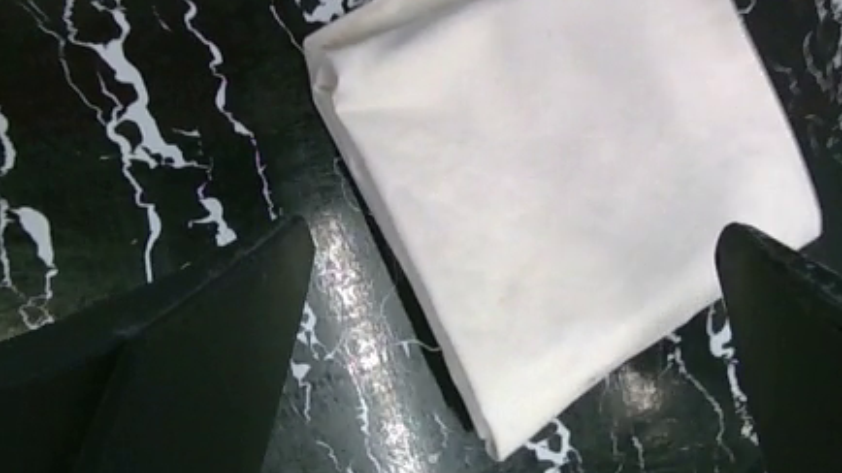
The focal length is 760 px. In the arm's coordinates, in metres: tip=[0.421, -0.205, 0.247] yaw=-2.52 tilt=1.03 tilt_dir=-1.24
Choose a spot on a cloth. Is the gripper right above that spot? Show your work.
Cloth: at (555, 119)
Spot straight below the gripper: (304, 229)
Error right in the image ~ 0.117 m
Error up in the image ~ 0.057 m
Image right, in the arm's axes = (cos(yaw), sin(yaw)) = (cos(-2.52), sin(-2.52)) = (-0.813, -0.582)
Image up, in the arm's axes = (-sin(yaw), cos(yaw)) = (0.582, -0.813)
Move = error right * image right + error up * image up = 0.117 * (-0.813, -0.582) + 0.057 * (0.582, -0.813) = (-0.062, -0.114) m
Target = tip + move = (0.421, -0.205) + (-0.062, -0.114) = (0.359, -0.319) m
Length of the move = sqrt((-0.062)**2 + (-0.114)**2) = 0.130 m
Lined up (within 0.02 m)? 0.130 >= 0.02, so no
